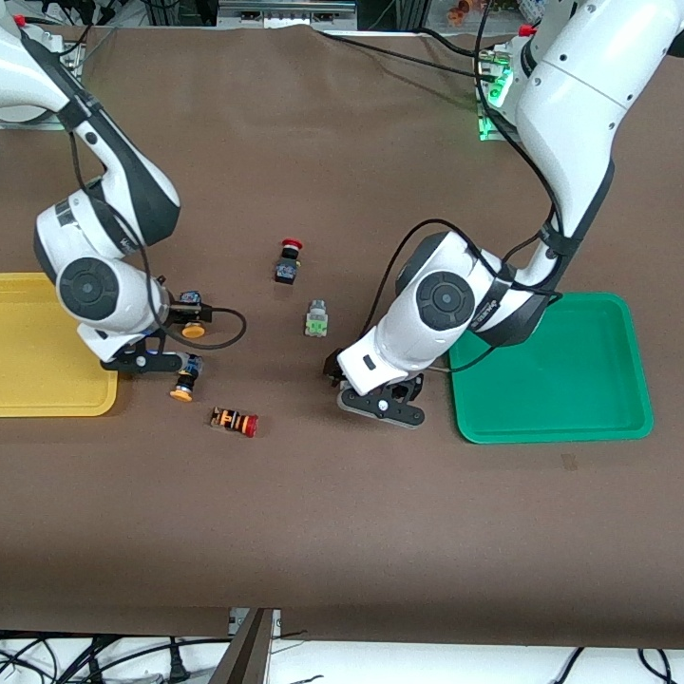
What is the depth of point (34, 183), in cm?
121.1
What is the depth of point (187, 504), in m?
1.02
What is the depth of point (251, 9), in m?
2.17
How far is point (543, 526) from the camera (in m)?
1.01
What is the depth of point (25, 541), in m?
1.00
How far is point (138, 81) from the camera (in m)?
1.29
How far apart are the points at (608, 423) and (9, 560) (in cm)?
101.9
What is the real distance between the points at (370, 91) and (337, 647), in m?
1.04
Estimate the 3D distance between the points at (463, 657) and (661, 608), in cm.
32.2
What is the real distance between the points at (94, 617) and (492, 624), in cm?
61.8
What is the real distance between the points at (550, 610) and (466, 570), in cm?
13.8
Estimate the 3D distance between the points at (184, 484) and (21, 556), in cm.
28.1
